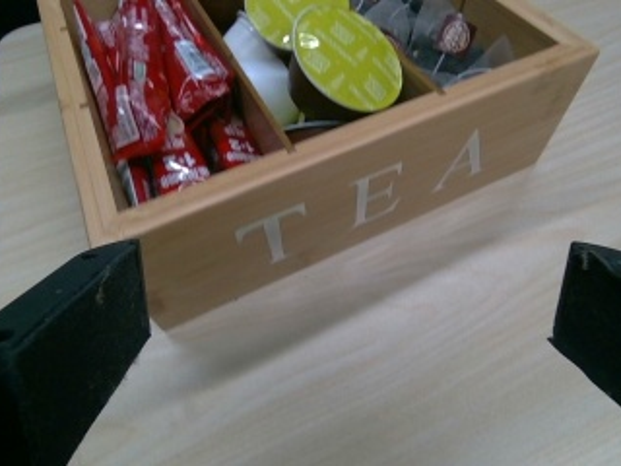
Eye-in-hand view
The depth of pixel x=189, y=111 is 19.8 centimeters.
The depth of pixel x=406, y=26 is 24.5 centimeters.
The depth of pixel x=123, y=206 is 16.9 centimeters.
The depth of pixel x=515, y=181 is 24.1 centimeters.
The depth of pixel x=583, y=336 is 8.0 centimeters.
The depth of pixel x=402, y=164 is 18.6 centimeters.
